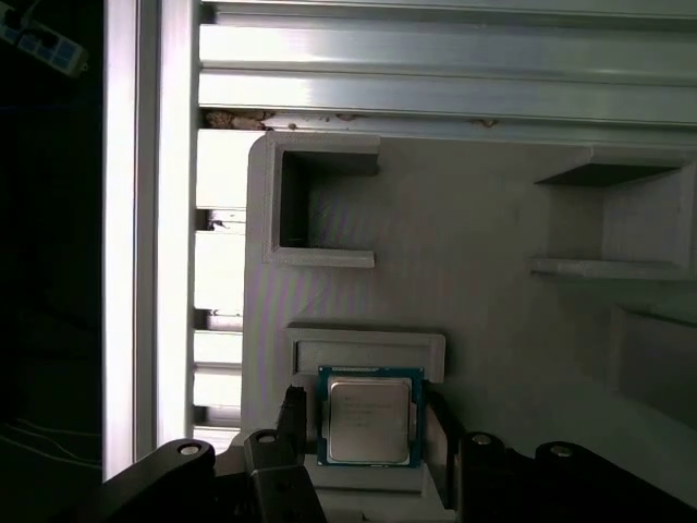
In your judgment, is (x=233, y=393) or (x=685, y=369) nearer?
(x=685, y=369)

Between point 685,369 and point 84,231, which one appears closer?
point 685,369

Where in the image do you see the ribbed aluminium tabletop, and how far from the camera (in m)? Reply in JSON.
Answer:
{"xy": [435, 64], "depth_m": 0.167}

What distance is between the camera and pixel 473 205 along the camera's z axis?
161 mm

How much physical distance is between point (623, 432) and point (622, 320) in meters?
0.044

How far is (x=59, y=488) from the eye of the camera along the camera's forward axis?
1070 mm

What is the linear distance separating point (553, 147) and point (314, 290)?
0.104 m

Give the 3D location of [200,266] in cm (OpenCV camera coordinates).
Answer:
(-5.9, -0.1, 17.4)

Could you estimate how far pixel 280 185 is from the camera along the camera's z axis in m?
0.126

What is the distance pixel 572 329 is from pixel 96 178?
1100 millimetres

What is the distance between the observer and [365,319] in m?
0.165

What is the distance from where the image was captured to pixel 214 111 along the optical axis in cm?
17.2

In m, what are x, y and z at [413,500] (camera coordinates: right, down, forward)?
(0.026, 0.091, 0.169)

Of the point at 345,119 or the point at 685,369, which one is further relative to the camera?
the point at 345,119

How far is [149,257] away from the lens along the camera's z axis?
6.89 inches

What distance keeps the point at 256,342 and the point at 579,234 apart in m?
0.129

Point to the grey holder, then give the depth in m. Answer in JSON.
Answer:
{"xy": [469, 218], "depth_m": 0.162}

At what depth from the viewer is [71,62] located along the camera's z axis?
3.226 feet

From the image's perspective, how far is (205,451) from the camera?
0.102m
